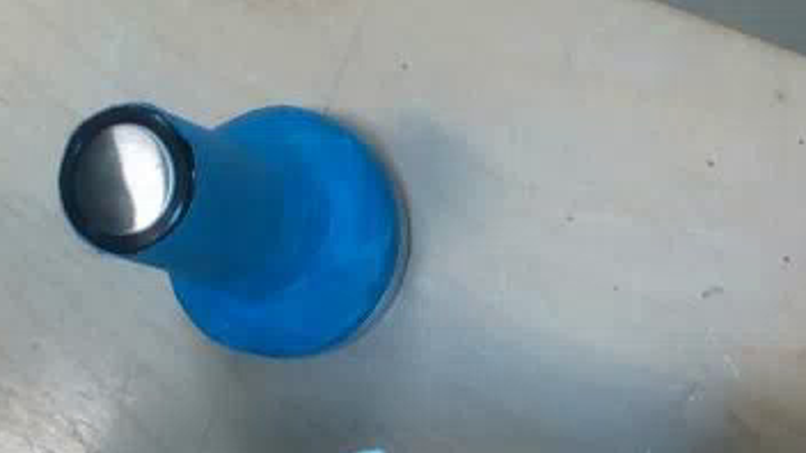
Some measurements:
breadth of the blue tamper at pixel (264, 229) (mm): 47
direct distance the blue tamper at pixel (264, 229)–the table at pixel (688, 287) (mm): 82
